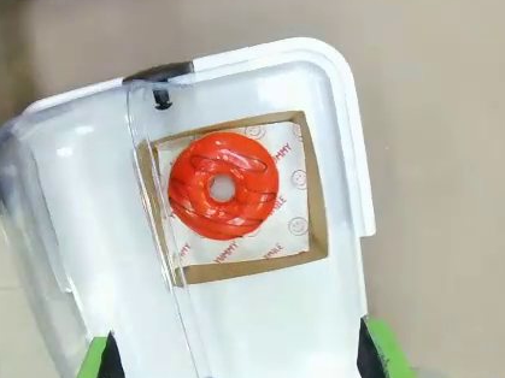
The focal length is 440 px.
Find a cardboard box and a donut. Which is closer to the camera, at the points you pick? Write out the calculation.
Cardboard box: at (206, 272), depth ~ 38.9 cm
Donut: at (224, 161), depth ~ 35.4 cm
Depths: 35.4 < 38.9
Answer: donut
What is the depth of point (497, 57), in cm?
35.3
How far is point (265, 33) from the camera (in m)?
0.359
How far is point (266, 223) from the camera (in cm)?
39.2
